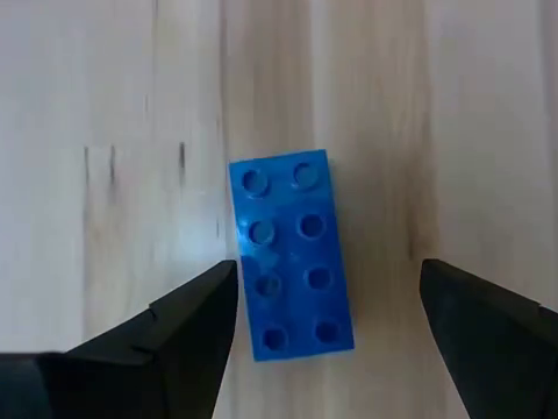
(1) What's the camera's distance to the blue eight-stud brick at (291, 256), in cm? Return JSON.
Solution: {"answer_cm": 11.5}
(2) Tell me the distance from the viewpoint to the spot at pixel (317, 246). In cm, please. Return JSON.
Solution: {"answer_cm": 11.5}
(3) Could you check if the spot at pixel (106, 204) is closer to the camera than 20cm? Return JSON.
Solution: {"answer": true}
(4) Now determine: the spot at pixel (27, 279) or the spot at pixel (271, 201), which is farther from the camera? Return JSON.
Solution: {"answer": "spot at pixel (27, 279)"}
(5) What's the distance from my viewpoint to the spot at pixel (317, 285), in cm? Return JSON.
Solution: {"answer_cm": 11.4}
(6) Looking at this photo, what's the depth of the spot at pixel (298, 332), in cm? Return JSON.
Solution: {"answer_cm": 11.3}
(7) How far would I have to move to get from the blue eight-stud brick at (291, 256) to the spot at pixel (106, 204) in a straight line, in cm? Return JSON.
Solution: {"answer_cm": 7.6}
